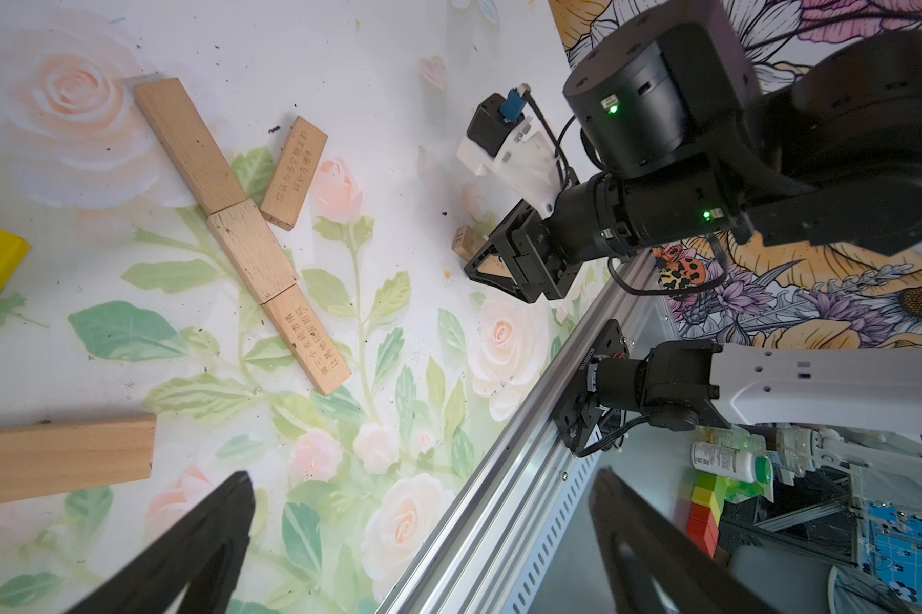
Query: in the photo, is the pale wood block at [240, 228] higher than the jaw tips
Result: Yes.
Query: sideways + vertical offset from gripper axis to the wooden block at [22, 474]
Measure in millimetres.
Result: It's 186 mm to the left and 52 mm down.
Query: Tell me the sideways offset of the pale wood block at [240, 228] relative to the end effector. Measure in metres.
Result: 0.119 m to the left, more or less.
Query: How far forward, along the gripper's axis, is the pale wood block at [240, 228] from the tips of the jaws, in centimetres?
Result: Estimated 15.4 cm.
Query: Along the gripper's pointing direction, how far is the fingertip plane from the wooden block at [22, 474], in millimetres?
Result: About 45 mm, forward only.
